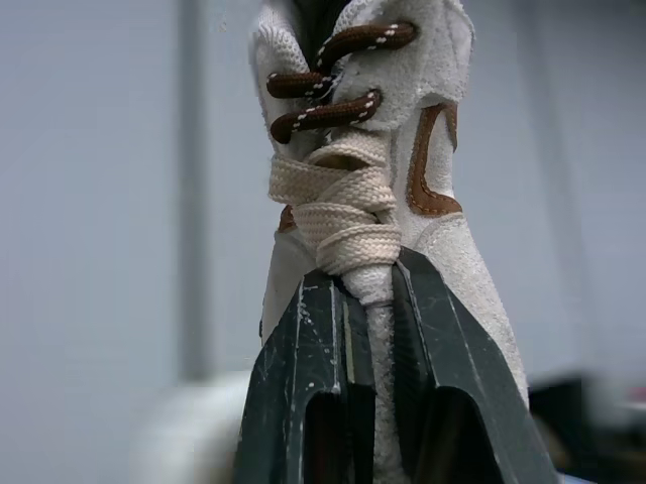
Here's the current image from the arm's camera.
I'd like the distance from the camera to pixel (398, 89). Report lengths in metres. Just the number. 0.085
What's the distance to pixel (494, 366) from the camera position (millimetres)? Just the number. 62
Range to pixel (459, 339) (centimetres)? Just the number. 6.4
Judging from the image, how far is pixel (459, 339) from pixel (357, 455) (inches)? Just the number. 1.0
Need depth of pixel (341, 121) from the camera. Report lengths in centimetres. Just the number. 8.4
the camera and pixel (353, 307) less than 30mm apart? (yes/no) No.
